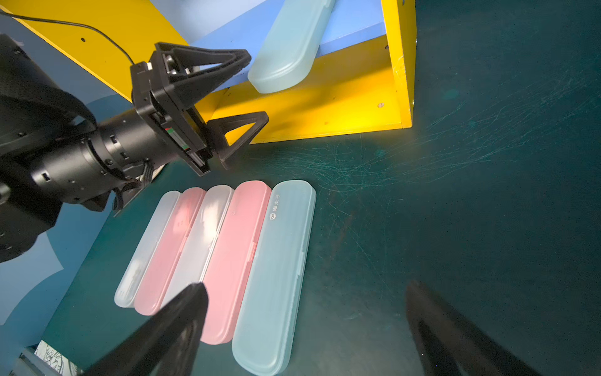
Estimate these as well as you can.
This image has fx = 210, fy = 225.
Side of the pink case seen at (226,277) with respect to the end effector: left or right? Reply in plain English.
Answer: Relative to my fingers, the pink case seen at (226,277) is on my left.
How far forward is the pink case seen at (226,277), measured from the fingertips along where the gripper points? Reply in plain English.
Answer: The approach-axis offset between the TCP and the pink case seen at (226,277) is 14.9 centimeters.
